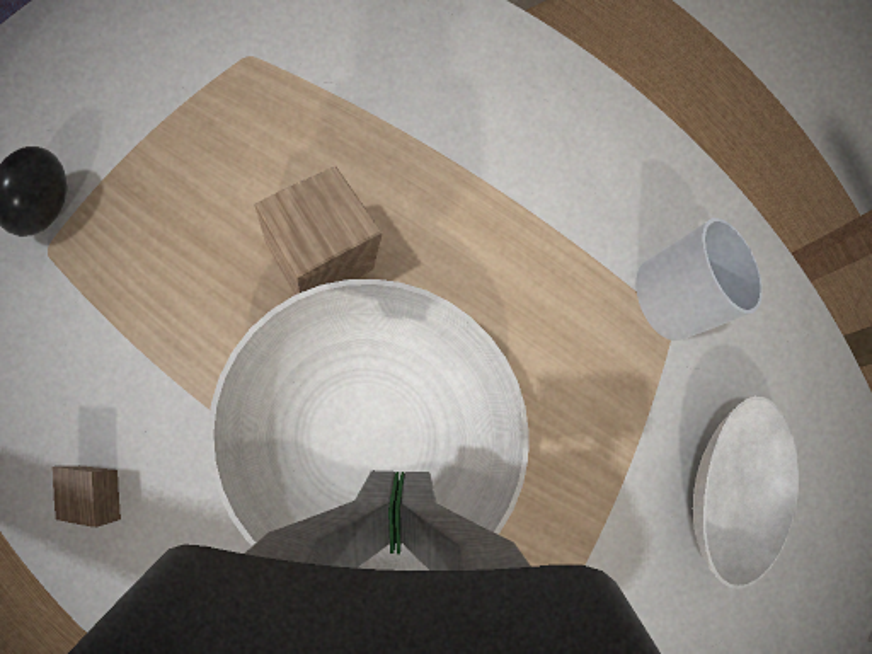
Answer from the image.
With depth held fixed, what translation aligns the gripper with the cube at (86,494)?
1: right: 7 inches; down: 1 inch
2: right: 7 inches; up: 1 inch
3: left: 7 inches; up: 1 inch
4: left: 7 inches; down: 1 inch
4
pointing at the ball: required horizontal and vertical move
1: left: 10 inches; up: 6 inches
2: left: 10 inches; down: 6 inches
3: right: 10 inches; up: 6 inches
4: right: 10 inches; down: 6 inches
1
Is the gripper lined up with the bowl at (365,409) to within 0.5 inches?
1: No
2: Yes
1
